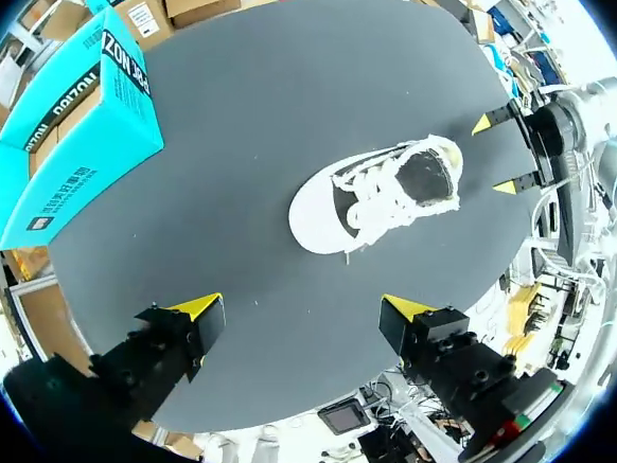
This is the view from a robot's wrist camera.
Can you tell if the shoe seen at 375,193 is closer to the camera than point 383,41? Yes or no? Yes.
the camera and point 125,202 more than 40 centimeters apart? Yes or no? No.
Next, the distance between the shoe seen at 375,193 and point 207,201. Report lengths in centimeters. approx 19.8 centimeters
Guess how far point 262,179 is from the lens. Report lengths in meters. About 0.268 meters from the camera.
